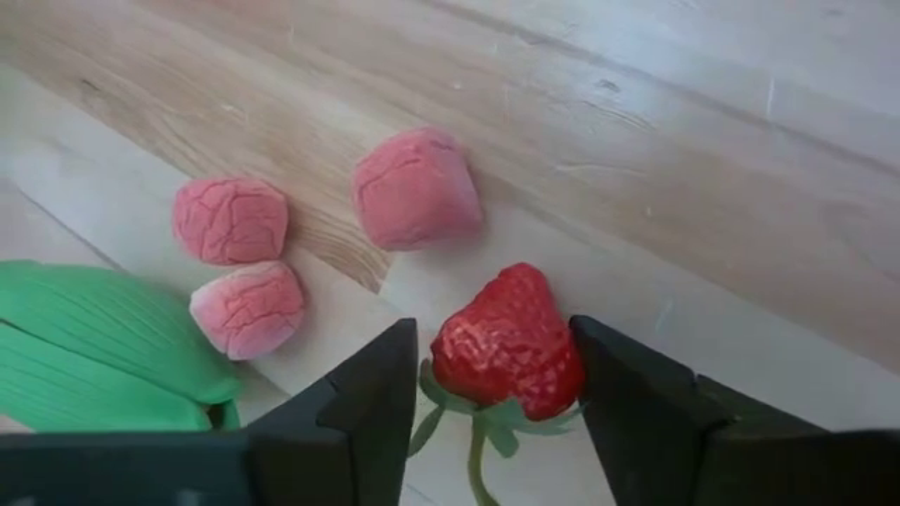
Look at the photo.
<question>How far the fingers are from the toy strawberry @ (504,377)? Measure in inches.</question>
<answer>Approximately 0.8 inches.</answer>
